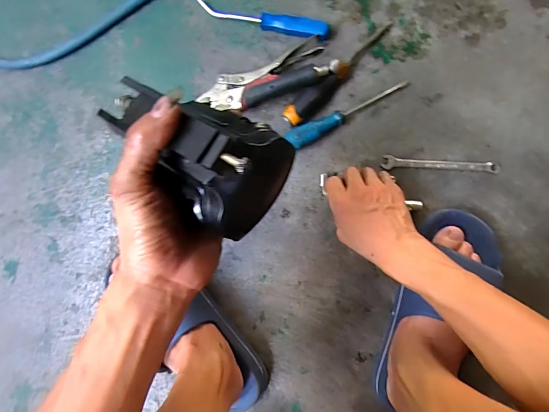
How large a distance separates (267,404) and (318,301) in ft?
0.549

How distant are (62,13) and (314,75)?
41.6cm

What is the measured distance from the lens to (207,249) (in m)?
0.259

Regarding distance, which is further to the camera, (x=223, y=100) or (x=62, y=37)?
(x=62, y=37)

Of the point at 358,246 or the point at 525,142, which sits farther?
the point at 525,142

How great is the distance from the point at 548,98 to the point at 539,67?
0.044m

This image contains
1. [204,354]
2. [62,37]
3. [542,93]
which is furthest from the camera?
[62,37]

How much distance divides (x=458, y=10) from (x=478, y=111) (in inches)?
5.56

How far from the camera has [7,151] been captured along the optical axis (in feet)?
1.863

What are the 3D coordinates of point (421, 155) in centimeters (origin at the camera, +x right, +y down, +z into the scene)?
(20.6, -7.1, 48.3)

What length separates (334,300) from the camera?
494 millimetres

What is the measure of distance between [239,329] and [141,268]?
318mm

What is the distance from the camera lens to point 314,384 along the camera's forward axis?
19.47 inches

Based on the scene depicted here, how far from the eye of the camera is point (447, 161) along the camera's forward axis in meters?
0.471

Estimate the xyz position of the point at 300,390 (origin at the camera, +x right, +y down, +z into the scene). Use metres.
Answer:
(0.038, 0.267, 0.496)

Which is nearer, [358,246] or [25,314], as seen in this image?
[358,246]

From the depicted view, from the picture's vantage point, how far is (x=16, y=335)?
56.5 cm

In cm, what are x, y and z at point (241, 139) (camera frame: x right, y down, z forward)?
(-2.1, -4.3, 22.0)

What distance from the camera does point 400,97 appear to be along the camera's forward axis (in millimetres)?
485

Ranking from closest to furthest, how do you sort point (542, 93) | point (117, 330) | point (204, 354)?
point (117, 330) < point (204, 354) < point (542, 93)

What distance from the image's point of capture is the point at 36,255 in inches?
22.05

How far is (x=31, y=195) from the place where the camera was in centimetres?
55.3
